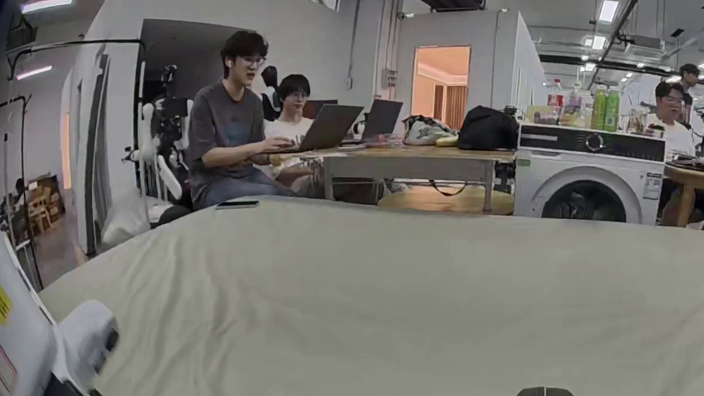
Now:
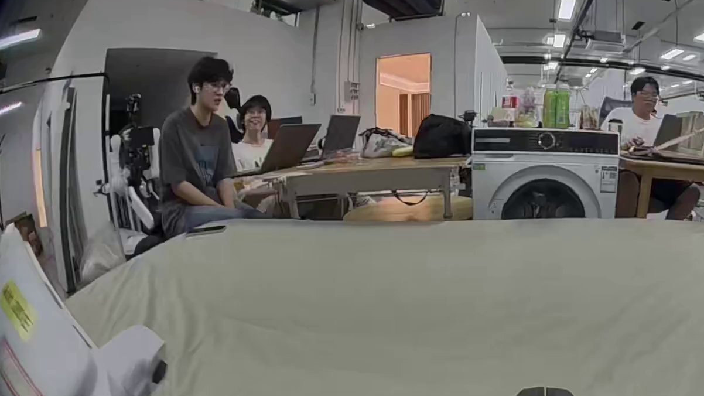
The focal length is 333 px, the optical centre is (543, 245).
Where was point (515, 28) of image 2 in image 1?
[555, 28]
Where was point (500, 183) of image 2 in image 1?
[544, 181]
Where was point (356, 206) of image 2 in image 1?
[392, 192]
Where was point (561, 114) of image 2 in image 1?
[610, 116]
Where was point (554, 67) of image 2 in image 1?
[591, 68]
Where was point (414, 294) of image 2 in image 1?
[469, 288]
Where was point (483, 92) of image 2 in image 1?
[520, 88]
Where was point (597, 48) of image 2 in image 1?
[635, 53]
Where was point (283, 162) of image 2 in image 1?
[322, 142]
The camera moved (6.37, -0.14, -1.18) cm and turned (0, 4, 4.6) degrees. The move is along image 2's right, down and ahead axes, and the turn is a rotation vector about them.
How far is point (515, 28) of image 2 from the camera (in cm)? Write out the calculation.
Same point in image 1: (555, 28)
Lens distortion: too large to triangulate
Estimated depth ≈ 715.4 cm
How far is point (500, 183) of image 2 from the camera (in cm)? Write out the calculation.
Same point in image 1: (544, 181)
Lens distortion: small
Corrected for the turn = (544, 181) rotated by (0, -4, -4.6) degrees = (516, 182)
Disparity in x = 516 - 500 = 16 px
Pixels from centre = 516 - 543 = -27 px
Depth = (focal length × move right - pixels from centre × move ahead) / disparity = (333 × 6.37 - (-27) × (-1.18)) / 16 = (2121.21 - 31.86) / 16 = 2089.35 / 16 = 130.6 cm
